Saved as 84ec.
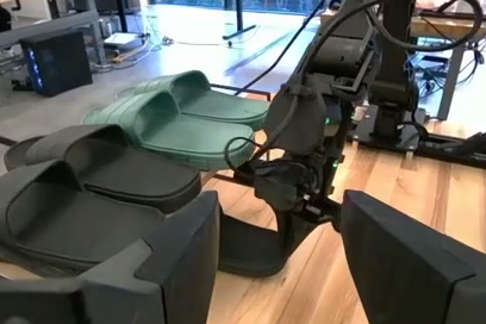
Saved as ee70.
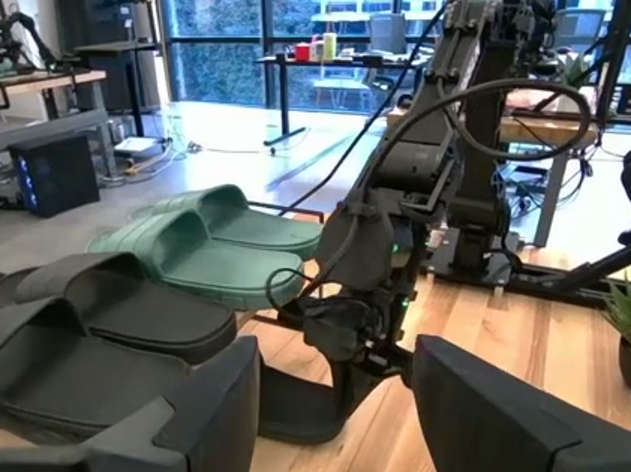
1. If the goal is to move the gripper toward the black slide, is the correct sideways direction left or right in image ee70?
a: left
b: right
a: left
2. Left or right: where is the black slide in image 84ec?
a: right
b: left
b: left
